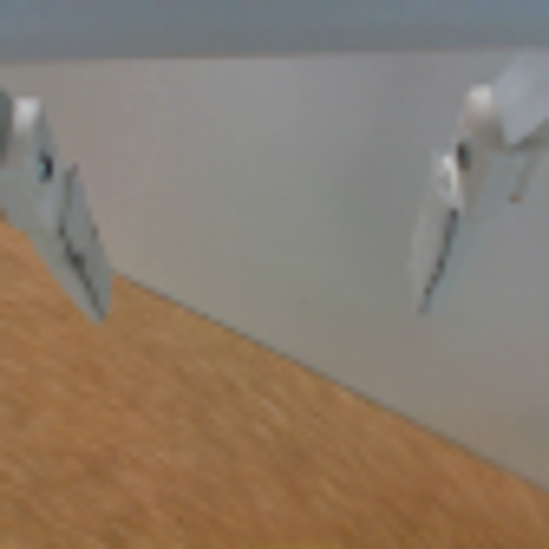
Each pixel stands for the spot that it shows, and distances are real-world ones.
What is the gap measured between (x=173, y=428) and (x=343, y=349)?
0.10m

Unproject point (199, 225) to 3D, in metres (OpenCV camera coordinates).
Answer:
(-0.049, -0.030, 0.411)

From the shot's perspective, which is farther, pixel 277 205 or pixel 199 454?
pixel 277 205

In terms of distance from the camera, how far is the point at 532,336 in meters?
0.36

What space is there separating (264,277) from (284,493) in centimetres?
12.7

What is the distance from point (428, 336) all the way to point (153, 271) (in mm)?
169

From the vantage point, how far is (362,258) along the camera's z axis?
38.9 centimetres

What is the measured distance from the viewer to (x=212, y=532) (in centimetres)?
30.4

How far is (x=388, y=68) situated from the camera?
364 millimetres

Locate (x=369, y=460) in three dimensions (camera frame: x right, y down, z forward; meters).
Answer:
(0.043, 0.091, 0.339)

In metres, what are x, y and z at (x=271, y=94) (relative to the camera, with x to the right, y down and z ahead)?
(-0.005, -0.100, 0.378)

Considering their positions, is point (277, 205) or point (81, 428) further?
point (277, 205)

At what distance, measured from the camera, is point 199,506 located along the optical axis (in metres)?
0.31

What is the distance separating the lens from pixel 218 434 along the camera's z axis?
0.34 m

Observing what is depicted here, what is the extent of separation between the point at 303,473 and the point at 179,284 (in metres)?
0.14

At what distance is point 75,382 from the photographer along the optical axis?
35.0 cm

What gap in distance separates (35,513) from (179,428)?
2.91 inches

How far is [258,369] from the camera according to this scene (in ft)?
1.22

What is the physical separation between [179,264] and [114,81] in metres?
0.11

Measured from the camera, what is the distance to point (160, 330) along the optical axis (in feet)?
1.25
